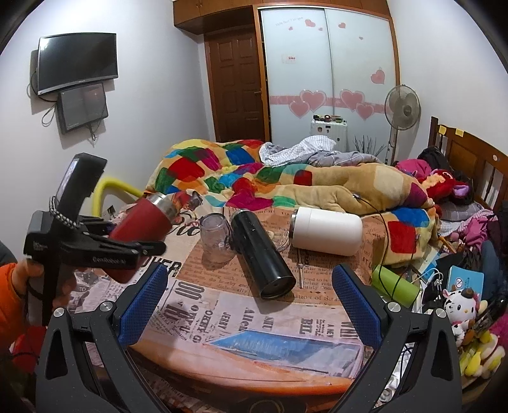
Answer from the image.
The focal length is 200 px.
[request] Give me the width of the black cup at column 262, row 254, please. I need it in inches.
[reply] Around 2.3 in, I'd say.
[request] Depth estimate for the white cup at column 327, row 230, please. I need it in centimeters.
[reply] 33.8 cm.
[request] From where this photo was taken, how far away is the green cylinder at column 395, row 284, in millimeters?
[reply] It's roughly 389 mm from the lens.
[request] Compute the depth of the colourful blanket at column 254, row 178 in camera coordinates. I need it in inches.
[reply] Estimated at 35.0 in.
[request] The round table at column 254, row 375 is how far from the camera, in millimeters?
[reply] Roughly 207 mm.
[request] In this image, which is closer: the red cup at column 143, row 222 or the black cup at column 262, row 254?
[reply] The red cup sits closer.
